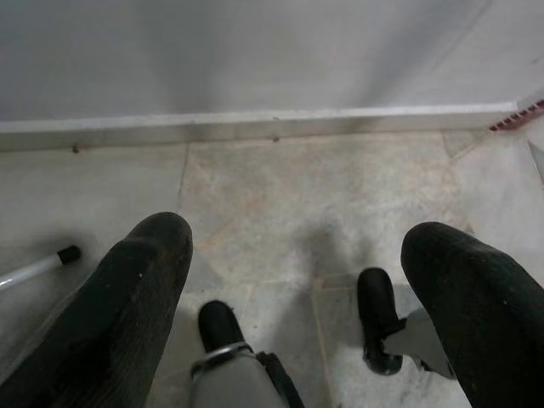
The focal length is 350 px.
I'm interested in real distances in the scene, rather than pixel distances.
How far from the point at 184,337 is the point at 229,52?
492 mm

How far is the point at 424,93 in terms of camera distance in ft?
2.023

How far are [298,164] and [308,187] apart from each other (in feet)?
0.171

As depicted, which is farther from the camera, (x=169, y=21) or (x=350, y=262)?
(x=350, y=262)

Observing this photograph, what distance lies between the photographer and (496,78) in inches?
23.27

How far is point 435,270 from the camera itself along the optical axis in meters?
0.086

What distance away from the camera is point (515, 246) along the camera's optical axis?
2.424ft

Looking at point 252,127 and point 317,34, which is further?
point 252,127

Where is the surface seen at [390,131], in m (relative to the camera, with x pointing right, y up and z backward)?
(0.245, 0.154, -0.743)

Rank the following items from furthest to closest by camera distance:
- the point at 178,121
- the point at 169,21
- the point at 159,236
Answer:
the point at 178,121 > the point at 169,21 > the point at 159,236

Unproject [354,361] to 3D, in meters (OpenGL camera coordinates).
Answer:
(0.146, -0.295, -0.644)

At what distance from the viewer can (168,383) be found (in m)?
0.618

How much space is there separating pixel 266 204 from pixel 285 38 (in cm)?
33.4

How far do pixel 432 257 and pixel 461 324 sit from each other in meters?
0.017

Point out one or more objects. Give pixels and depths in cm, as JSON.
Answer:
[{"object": "white baseboard", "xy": [255, 126], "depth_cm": 66.0}]

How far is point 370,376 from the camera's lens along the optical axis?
2.105ft

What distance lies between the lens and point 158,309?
0.077 meters

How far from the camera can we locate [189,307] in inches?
25.36
